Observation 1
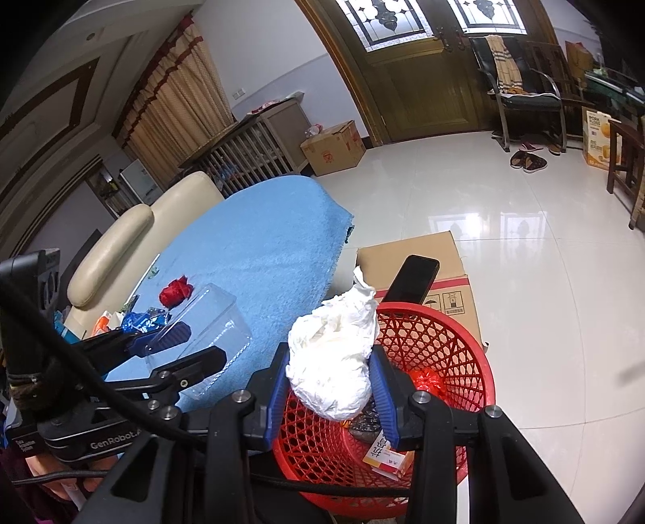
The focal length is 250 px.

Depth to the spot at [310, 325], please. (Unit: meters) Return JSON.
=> {"value_m": 0.113}
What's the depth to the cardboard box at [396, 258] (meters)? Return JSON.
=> {"value_m": 0.507}
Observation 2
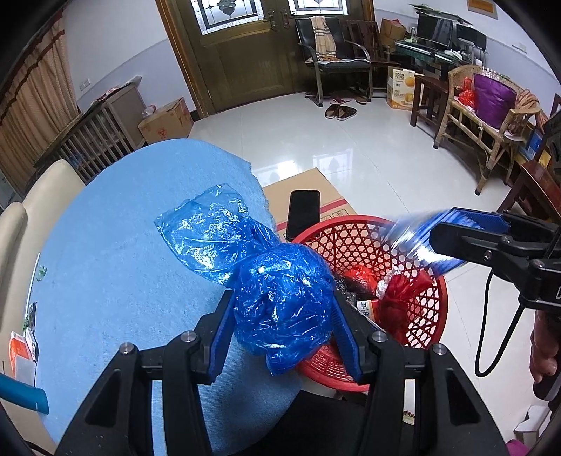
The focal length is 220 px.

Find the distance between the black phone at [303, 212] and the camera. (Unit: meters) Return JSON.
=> {"value_m": 0.483}
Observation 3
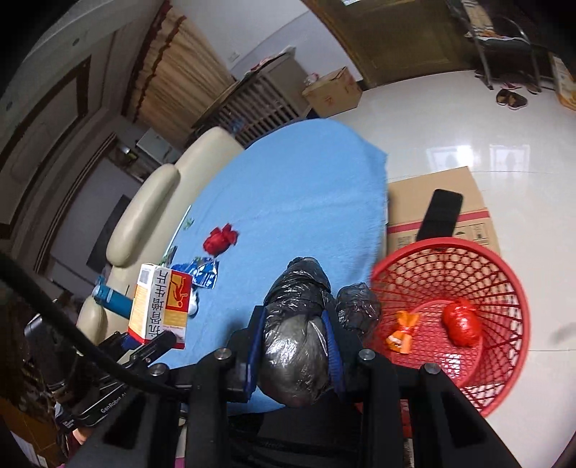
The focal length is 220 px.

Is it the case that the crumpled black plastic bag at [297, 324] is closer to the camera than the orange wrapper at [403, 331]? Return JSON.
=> {"value": true}
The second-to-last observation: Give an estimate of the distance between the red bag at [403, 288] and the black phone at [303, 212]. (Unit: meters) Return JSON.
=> {"value_m": 0.280}
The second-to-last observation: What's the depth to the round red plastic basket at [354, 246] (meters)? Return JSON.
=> {"value_m": 0.340}
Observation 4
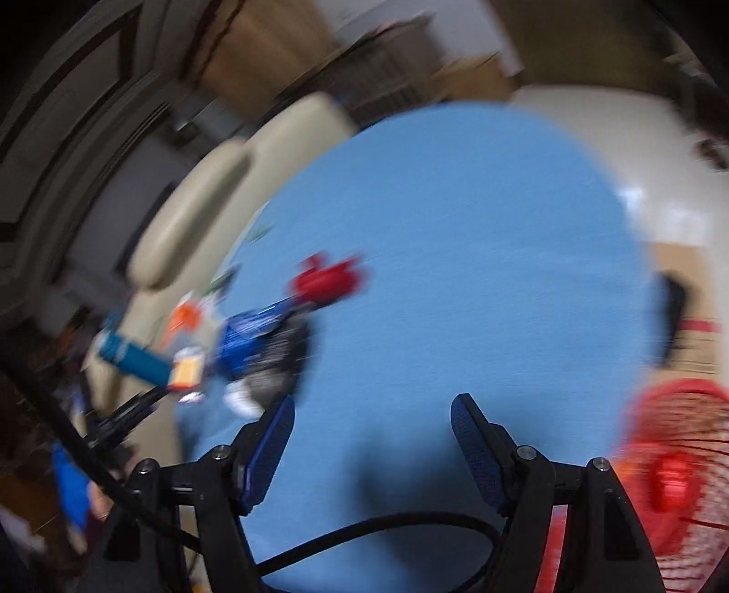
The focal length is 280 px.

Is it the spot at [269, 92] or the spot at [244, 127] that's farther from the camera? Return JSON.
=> {"value": "spot at [244, 127]"}
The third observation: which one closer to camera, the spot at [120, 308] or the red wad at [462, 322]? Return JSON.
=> {"value": "red wad at [462, 322]"}
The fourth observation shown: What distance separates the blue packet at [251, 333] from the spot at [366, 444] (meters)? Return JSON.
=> {"value_m": 0.183}
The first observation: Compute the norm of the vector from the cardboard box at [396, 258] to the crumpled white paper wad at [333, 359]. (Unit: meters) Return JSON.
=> {"value_m": 0.436}
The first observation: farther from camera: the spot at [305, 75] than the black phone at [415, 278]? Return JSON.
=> {"value": true}
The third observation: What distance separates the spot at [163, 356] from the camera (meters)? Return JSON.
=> {"value_m": 0.426}
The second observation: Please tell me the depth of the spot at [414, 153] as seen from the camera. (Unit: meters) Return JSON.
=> {"value_m": 1.195}
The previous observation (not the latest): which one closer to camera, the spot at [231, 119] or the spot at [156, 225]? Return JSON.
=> {"value": "spot at [156, 225]"}
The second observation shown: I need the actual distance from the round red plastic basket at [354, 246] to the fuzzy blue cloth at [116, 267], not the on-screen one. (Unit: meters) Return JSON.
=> {"value_m": 0.398}
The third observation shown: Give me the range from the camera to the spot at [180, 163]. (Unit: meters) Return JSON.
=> {"value_m": 0.929}
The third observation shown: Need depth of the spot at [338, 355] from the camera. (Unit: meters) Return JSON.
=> {"value_m": 0.077}
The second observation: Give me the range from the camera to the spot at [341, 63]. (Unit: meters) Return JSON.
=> {"value_m": 1.327}
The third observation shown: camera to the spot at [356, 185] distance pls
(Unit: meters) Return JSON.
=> {"value_m": 0.311}
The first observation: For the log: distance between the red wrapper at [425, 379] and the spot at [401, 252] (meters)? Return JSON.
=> {"value_m": 0.294}
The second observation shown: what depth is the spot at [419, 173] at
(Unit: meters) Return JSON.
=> {"value_m": 1.082}
